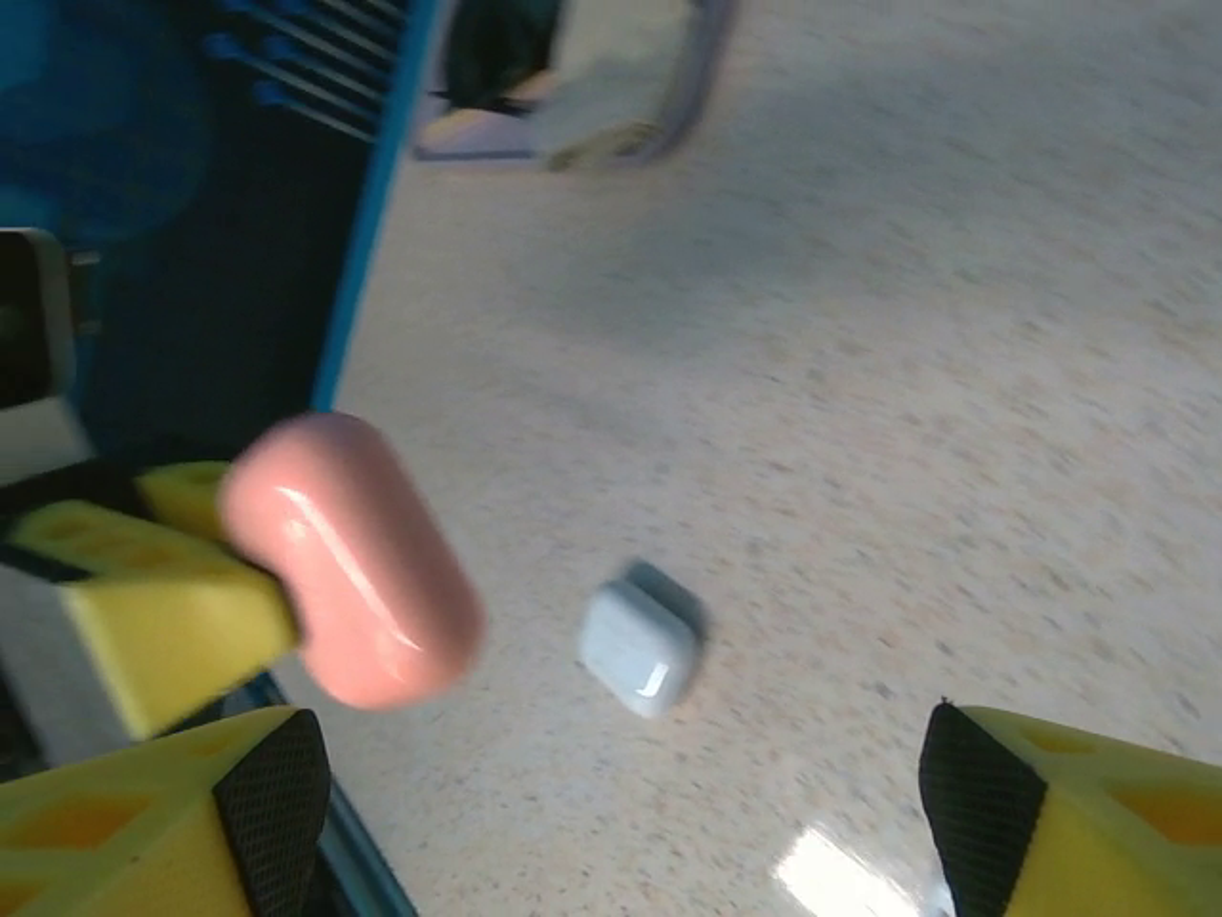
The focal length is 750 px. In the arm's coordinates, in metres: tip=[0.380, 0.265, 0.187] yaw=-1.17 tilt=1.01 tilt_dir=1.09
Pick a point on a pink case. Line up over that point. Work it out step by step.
Pink case: at (356, 554)
Spot straight below the gripper: (1065, 689)
Gap right in the image ≈ -0.057 m
Gap up in the image ≈ 0.029 m
Image right, in the arm's axes = (cos(yaw), sin(yaw)) = (cos(-1.17), sin(-1.17)) = (0.390, -0.921)
Image up, in the arm's axes = (-sin(yaw), cos(yaw)) = (0.921, 0.390)
Move = gap right × image right + gap up × image up = -0.057 × (0.390, -0.921) + 0.029 × (0.921, 0.390) = (0.004, 0.064) m
Goal = tip + move = (0.380, 0.265) + (0.004, 0.064) = (0.384, 0.329) m
Length of the move = √(0.004² + 0.064²) = 0.064 m
Lined up before the move (within 0.02 m)? 0.064 ≥ 0.02, so no
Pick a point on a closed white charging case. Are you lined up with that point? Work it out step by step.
Closed white charging case: at (640, 640)
Spot straight below the gripper: (1065, 689)
Gap right in the image ≈ -0.150 m
Gap up in the image ≈ 0.017 m
Image right, in the arm's axes = (cos(yaw), sin(yaw)) = (cos(-1.17), sin(-1.17)) = (0.390, -0.921)
Image up, in the arm's axes = (-sin(yaw), cos(yaw)) = (0.921, 0.390)
Move = gap right × image right + gap up × image up = -0.150 × (0.390, -0.921) + 0.017 × (0.921, 0.390) = (-0.043, 0.145) m
Goal = tip + move = (0.380, 0.265) + (-0.043, 0.145) = (0.337, 0.410) m
Length of the move = √((-0.043)² + 0.145²) = 0.151 m
Lined up (within 0.02 m)? 0.151 ≥ 0.02, so no
